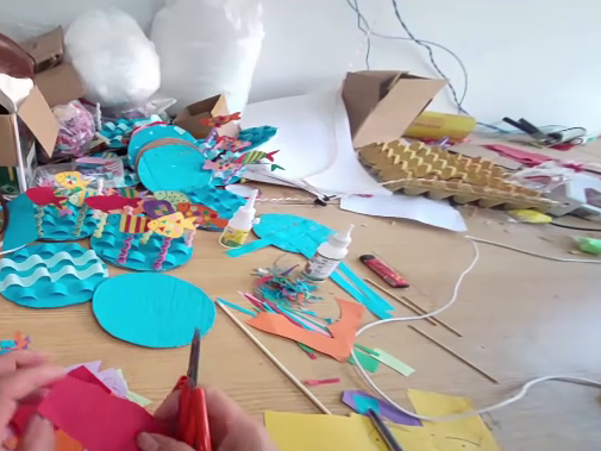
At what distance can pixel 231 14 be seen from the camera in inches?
33.82

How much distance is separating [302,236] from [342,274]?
11.2 cm

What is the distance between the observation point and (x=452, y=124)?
1.476m

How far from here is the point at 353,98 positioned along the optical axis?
3.677ft

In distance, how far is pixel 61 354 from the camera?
295 mm

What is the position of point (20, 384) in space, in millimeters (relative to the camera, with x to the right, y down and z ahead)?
(-131, 108, 145)

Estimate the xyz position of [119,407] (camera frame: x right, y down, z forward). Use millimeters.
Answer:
(-99, 147, 196)

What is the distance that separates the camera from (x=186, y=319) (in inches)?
15.80

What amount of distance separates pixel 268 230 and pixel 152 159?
0.894 ft

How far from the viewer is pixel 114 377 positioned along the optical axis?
30.0 cm

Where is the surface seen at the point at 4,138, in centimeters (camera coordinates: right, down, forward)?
(-38.4, -17.4, 42.7)

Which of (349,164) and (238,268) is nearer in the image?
(238,268)

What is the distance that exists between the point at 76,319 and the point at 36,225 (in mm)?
194

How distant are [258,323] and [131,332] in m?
0.151

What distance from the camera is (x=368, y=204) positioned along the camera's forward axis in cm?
87.5

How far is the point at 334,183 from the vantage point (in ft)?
2.969

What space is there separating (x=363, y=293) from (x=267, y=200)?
308mm

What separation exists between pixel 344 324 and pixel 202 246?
227mm

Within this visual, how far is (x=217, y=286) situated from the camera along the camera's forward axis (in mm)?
479
